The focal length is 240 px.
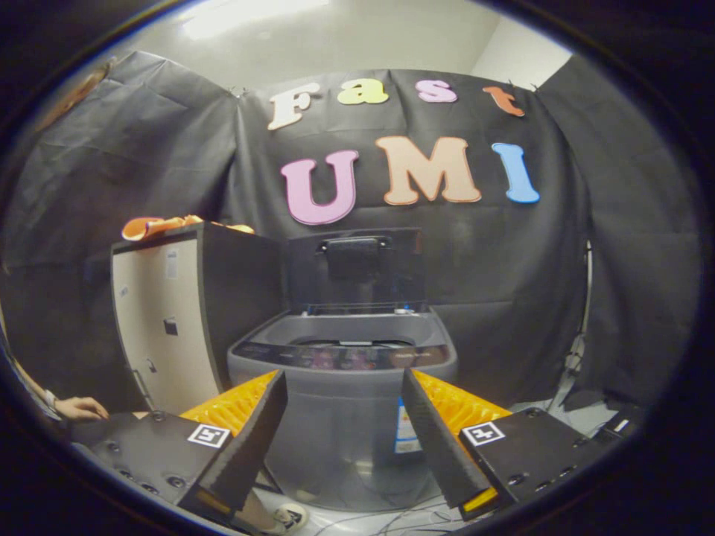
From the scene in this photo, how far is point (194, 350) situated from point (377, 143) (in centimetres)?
85.3

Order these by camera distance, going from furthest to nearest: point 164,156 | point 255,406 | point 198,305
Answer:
point 164,156, point 198,305, point 255,406

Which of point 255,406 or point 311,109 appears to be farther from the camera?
point 311,109

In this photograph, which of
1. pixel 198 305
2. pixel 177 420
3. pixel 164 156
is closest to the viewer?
pixel 177 420

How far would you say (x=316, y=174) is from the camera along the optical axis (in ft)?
2.556

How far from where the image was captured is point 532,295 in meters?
0.671

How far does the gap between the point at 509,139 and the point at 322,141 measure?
0.737 metres

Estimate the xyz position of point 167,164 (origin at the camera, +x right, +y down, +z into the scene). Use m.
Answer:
(-0.688, -0.448, 0.615)

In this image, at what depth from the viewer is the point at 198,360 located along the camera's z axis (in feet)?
0.893

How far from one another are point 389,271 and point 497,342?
467 millimetres

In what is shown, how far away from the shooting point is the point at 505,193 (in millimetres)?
695

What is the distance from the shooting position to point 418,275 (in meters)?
0.680

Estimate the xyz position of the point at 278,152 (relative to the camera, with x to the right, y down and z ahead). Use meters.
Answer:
(-0.295, -0.512, 0.804)

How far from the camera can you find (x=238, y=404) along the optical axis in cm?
9.3

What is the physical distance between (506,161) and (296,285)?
0.903 metres

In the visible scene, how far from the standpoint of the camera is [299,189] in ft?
2.575

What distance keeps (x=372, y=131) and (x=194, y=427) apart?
3.140 feet

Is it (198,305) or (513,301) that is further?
(513,301)

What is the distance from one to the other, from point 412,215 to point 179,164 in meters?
0.880

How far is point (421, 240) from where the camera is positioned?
2.246 feet

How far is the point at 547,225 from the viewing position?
662 millimetres

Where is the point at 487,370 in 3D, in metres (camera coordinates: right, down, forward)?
(0.455, 0.400, 0.690)
